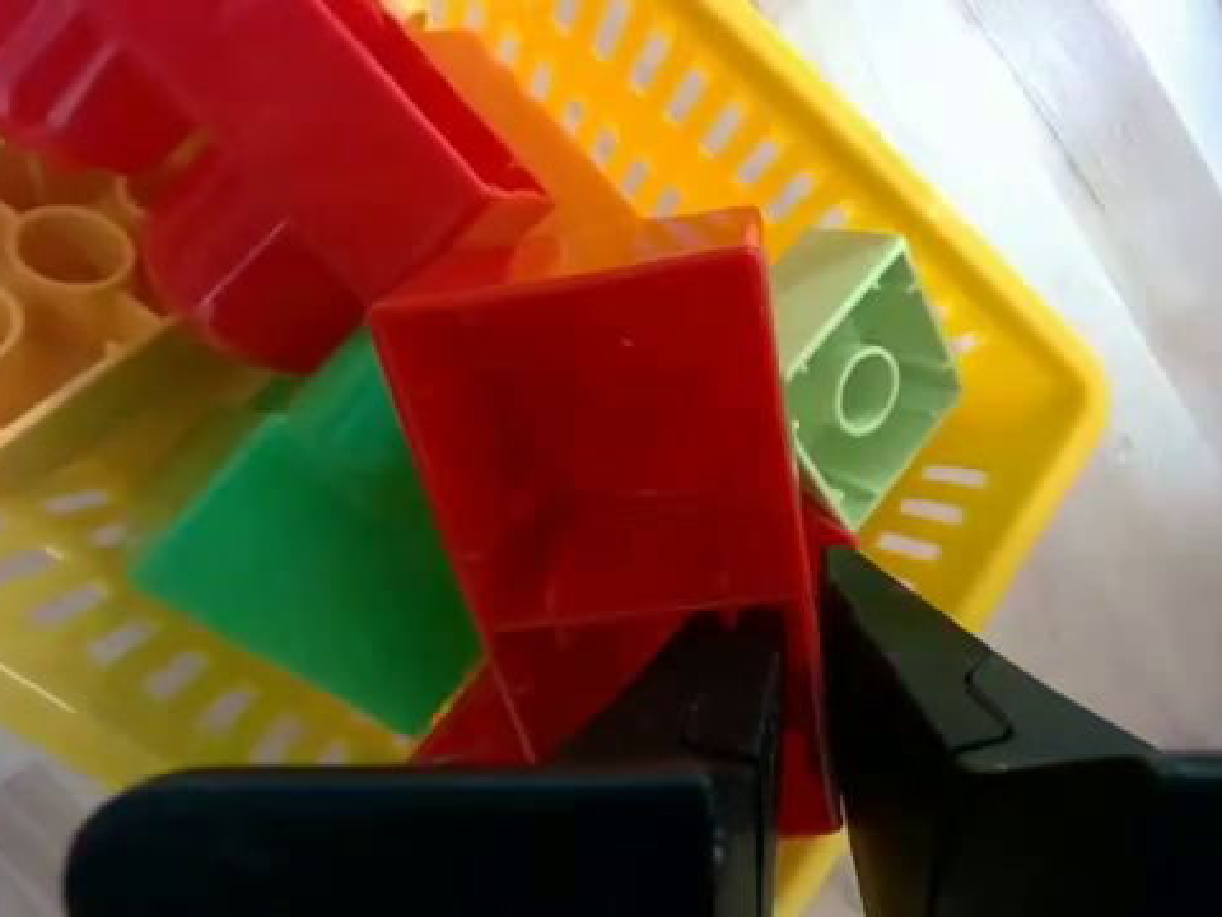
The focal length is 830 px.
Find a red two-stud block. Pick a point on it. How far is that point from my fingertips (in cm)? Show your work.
Where the fingertips would meet: pixel (814, 596), depth ≈ 10.9 cm
Red two-stud block: pixel (576, 347), depth ≈ 7.4 cm
Ahead = object depth − fingertip depth = 7.4 − 10.9 = -3.5 cm
Right of the fingertips ≈ -2.5 cm
Down from the fingertips ≈ -2.8 cm
Total distance = √(ahead² + right² + down²) = √((-3.5)² + (-2.5)² + (-2.8)²) = 5.1 cm
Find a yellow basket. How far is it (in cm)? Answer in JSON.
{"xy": [706, 118], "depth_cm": 12.5}
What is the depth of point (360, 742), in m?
0.105
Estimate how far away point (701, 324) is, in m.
0.070
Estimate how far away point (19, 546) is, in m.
0.091
